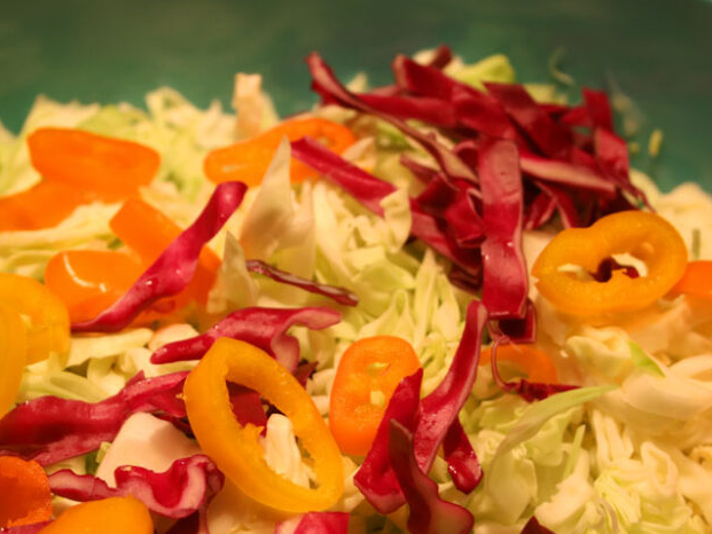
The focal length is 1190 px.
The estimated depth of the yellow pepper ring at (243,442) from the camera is 24.6 cm.
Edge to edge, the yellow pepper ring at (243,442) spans 2.4 cm.
